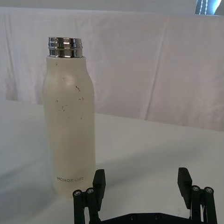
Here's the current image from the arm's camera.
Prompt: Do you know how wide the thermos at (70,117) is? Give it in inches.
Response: 2.4 in

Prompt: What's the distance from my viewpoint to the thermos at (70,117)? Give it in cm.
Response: 22.5 cm

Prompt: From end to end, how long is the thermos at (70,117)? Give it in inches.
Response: 8.6 in

